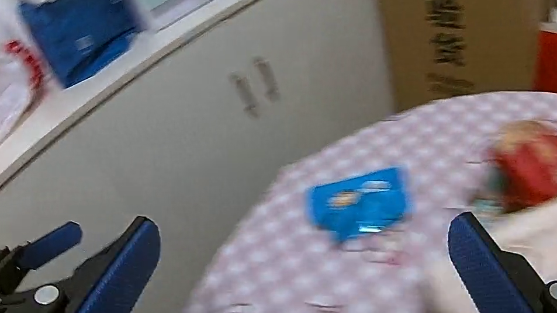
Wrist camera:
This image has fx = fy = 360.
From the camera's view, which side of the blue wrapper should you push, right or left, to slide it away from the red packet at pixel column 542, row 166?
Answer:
right
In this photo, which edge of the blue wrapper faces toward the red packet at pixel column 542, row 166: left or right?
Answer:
right
